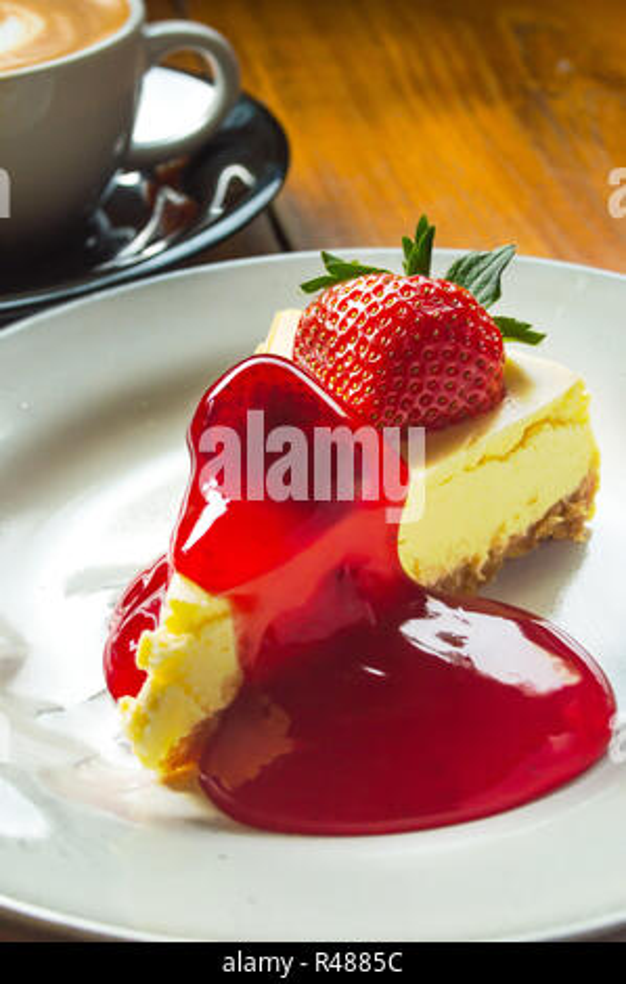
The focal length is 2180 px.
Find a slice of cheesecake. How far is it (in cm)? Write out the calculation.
Location: (438, 549)
Edges: (124, 717), (585, 415)
Size in the image = sqrt((585 - 124)^2 + (717 - 415)^2) = 551 px
Physical size ≈ 10.5 cm
Distance from the camera = focal length * physical size / size in the image = 2180 * 10.5 / 551 = 41.5 cm
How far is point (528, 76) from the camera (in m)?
0.620
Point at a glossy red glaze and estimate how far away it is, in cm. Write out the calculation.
Location: (361, 654)
Edges: (189, 440), (511, 804)
Size in the image = sqrt((511 - 189)^2 + (804 - 440)^2) = 486 px
Physical size ≈ 8.4 cm
Distance from the camera = focal length * physical size / size in the image = 2180 * 8.4 / 486 = 37.7 cm
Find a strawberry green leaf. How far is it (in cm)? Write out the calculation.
Location: (340, 273)
Edges: (300, 285), (390, 271)
Size in the image = sqrt((390 - 300)^2 + (285 - 271)^2) = 91 px
Physical size ≈ 1.8 cm
Distance from the camera = focal length * physical size / size in the image = 2180 * 1.8 / 91 = 43.1 cm
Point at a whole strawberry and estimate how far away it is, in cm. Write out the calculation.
Location: (409, 338)
Edges: (296, 340), (541, 336)
Size in the image = sqrt((541 - 296)^2 + (340 - 336)^2) = 245 px
Physical size ≈ 4.5 cm
Distance from the camera = focal length * physical size / size in the image = 2180 * 4.5 / 245 = 40.0 cm
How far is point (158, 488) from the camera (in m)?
0.441
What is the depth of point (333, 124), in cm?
59.7
